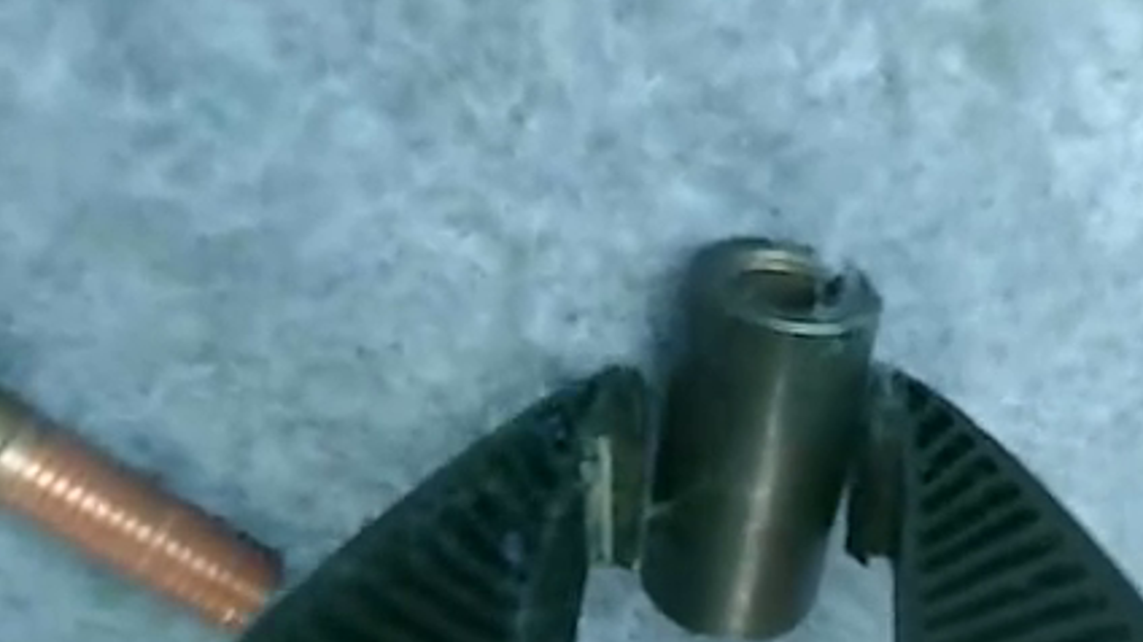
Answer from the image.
1. Sanity check: how long is the dark metal sleeve really? In cm, please.
3.7 cm
2. What would you say the width of the dark metal sleeve is? In cm, please.
1.9 cm
3. How far from the camera would you say the copper bolt is? In cm, please.
11.7 cm
